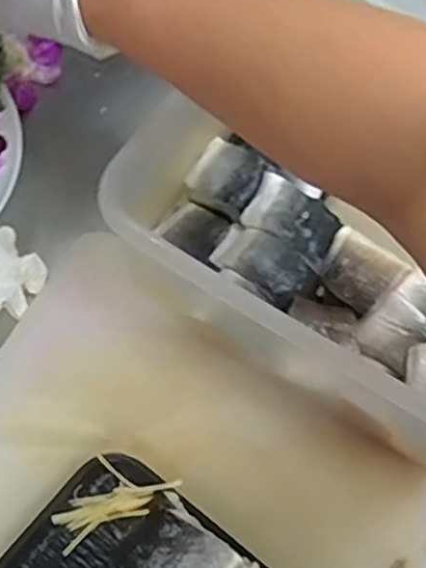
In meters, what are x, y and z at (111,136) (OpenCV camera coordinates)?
(-0.081, -0.115, 0.582)

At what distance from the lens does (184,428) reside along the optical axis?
46.9 centimetres

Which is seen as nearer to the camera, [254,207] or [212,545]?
[212,545]

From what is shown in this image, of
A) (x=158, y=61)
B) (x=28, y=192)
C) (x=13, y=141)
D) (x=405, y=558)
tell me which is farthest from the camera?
(x=28, y=192)

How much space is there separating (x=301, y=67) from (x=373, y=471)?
0.879 ft

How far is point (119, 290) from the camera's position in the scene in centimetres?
50.4

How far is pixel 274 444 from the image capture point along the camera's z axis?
0.467 metres

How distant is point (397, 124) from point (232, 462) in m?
0.249

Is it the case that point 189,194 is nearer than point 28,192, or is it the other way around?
point 189,194

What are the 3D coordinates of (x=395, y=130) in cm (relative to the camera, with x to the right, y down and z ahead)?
(7.7, -6.4, 31.0)

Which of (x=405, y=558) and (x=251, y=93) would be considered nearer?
(x=251, y=93)

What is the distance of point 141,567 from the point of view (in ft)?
1.320

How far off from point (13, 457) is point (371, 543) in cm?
24.9

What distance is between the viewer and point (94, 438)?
0.469m

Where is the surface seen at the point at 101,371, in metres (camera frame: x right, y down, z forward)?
(-0.078, 0.062, 0.487)

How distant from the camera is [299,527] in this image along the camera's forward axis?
17.69 inches

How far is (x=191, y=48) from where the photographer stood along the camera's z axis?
35.5 centimetres

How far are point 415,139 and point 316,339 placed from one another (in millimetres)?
127

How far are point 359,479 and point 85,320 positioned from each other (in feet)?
0.727

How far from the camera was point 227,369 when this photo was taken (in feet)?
1.581

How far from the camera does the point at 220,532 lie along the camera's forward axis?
424 mm

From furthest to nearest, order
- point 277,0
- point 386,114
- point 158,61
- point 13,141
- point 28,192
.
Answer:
point 28,192 > point 13,141 > point 158,61 > point 277,0 > point 386,114

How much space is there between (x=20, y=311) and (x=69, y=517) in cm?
15.8
